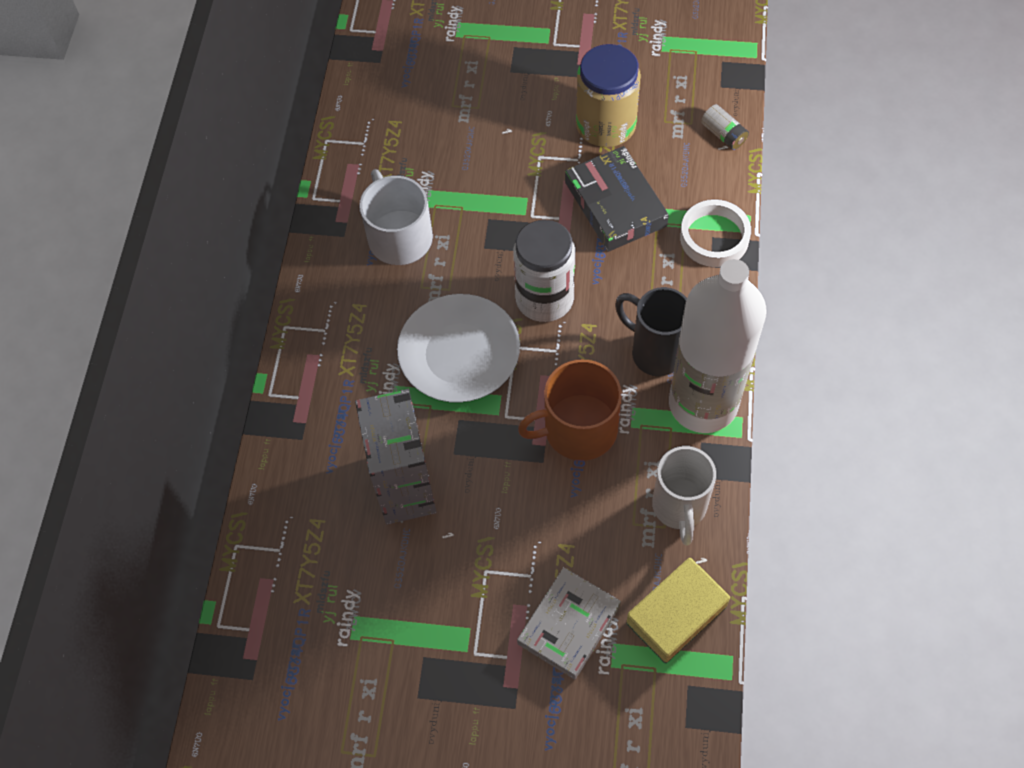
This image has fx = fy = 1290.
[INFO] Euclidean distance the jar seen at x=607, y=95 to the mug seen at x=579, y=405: 0.4 m
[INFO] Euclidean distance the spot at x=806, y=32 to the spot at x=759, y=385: 0.9 m
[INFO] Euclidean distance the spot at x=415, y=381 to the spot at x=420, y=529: 0.2 m
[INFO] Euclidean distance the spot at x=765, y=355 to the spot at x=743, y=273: 1.1 m
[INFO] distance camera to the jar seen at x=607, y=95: 1.7 m
